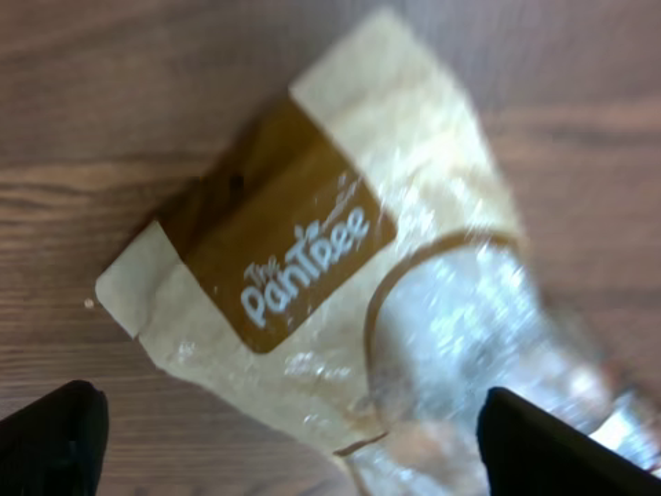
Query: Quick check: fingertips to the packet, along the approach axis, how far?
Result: 7.0 cm.
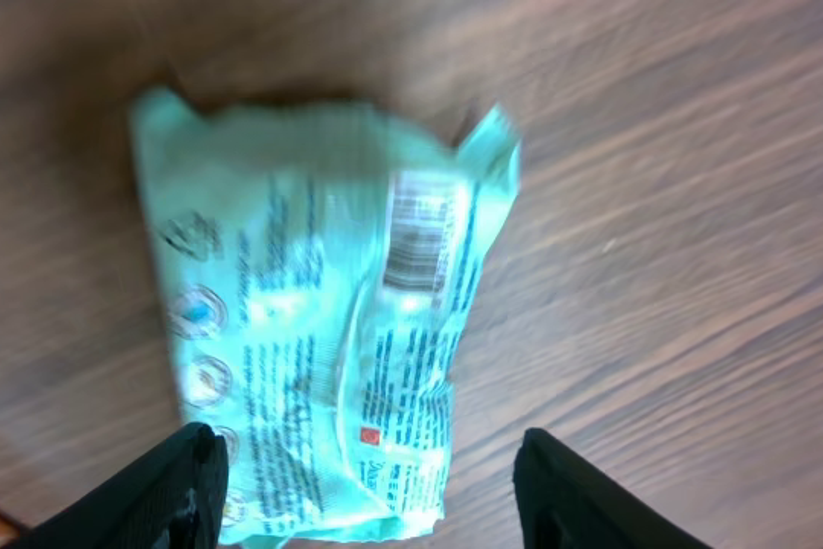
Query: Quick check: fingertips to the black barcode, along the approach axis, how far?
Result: 2.6 cm.
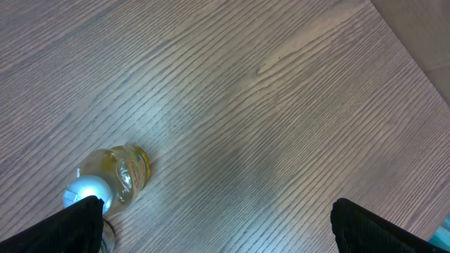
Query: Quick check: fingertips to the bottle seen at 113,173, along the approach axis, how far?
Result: 8.1 cm.
